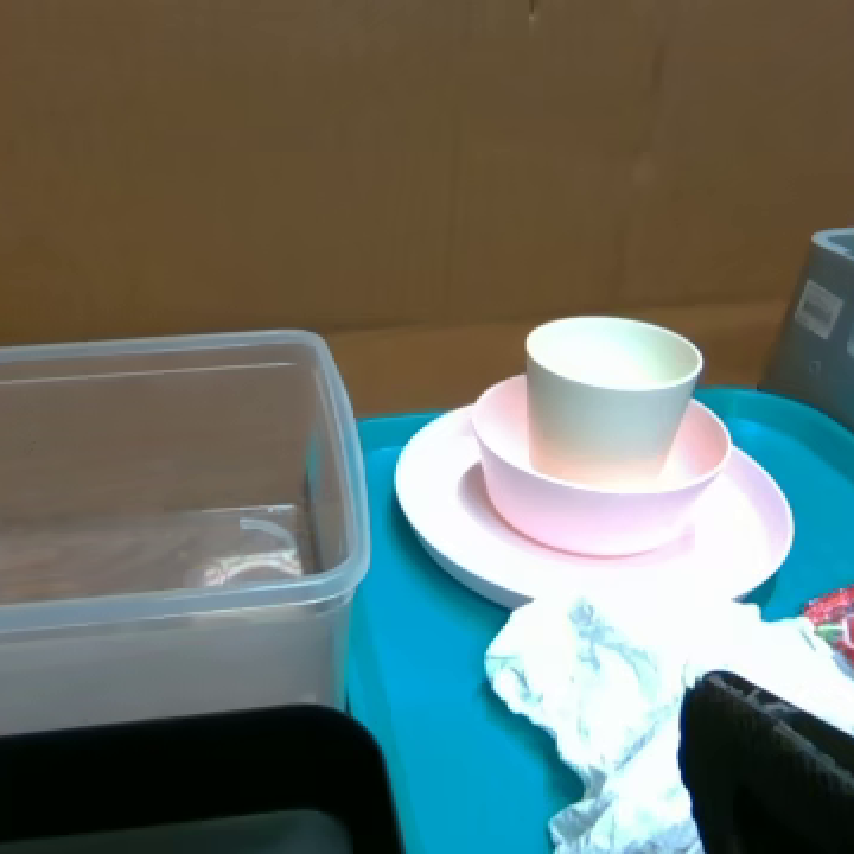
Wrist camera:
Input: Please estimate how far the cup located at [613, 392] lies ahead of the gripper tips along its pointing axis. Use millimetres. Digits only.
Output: 227
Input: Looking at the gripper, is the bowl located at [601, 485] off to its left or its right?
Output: right
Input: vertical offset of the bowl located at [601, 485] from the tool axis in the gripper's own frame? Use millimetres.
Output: 102 down
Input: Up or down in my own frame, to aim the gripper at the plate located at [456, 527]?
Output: down
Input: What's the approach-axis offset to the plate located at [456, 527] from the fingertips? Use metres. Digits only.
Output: 0.237
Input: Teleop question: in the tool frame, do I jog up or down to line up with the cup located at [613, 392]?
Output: down
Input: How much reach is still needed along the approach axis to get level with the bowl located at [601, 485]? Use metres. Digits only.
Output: 0.229
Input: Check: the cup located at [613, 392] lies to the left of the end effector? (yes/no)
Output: No
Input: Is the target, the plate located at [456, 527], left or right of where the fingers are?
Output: right
